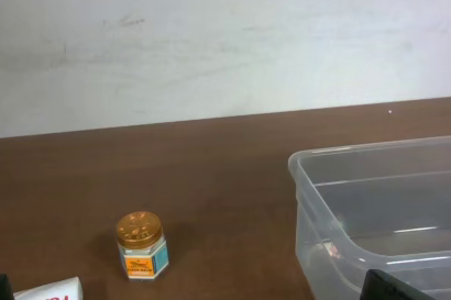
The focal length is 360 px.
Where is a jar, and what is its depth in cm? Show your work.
Pixel: (139, 228)
Endpoints: (135, 212), (149, 280)
Apparent span = sqrt((149 - 135)**2 + (280 - 212)**2) = 69 px
Physical span ~ 6.0 cm
Depth = focal length * physical span / apparent span = 360 * 6.0 / 69 = 31.3 cm
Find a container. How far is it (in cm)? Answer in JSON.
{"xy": [417, 208], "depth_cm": 32.5}
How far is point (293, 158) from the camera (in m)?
0.289
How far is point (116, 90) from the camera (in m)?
0.592
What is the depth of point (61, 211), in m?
0.417
